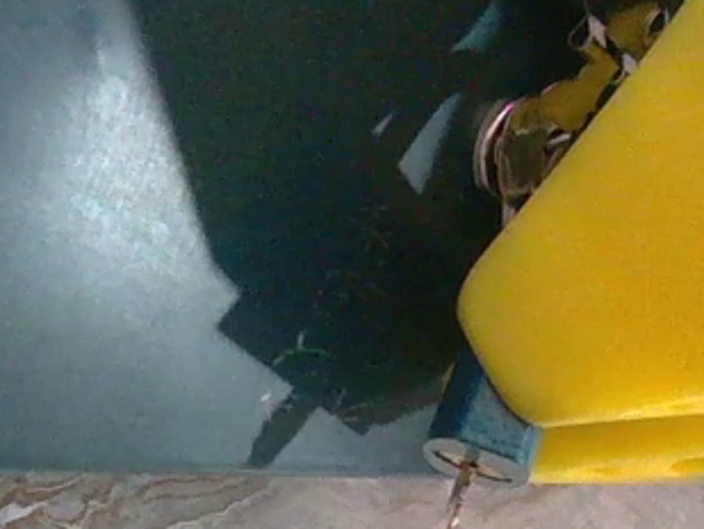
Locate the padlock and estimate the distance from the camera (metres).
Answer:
(481,445), 0.077 metres

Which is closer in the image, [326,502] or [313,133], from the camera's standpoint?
[313,133]

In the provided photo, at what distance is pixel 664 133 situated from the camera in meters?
0.063

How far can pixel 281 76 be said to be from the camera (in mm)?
75

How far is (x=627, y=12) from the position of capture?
92 millimetres

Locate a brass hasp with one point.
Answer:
(566,103)

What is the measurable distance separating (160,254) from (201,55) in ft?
0.052

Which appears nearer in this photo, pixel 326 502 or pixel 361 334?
pixel 361 334

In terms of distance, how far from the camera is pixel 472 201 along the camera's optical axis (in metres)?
0.091

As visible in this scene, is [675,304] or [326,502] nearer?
[675,304]

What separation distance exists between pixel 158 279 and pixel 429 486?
0.620ft

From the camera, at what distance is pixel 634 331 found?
0.066 m

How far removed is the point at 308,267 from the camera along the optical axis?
8.1cm

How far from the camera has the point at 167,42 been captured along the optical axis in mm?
70

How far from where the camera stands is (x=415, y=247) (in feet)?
0.288

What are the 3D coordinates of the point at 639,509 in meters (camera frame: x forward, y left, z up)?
(0.309, -0.102, -0.087)

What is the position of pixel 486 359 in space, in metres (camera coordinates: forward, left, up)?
(0.076, -0.011, -0.008)
